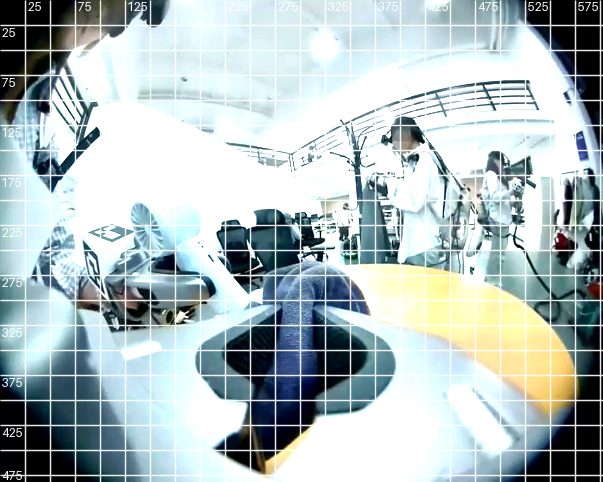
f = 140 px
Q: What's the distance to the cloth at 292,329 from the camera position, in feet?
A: 0.3ft
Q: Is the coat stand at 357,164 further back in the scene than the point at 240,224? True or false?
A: False
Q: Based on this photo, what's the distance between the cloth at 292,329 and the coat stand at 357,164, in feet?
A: 3.6ft
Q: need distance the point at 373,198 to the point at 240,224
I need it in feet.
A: 6.7ft
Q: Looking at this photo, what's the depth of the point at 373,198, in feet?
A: 2.8ft
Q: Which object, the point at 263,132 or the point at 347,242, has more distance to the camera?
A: The point at 263,132
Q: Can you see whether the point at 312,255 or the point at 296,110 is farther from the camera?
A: The point at 296,110
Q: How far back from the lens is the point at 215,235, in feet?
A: 6.9ft
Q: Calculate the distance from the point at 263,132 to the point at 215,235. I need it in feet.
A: 16.8ft
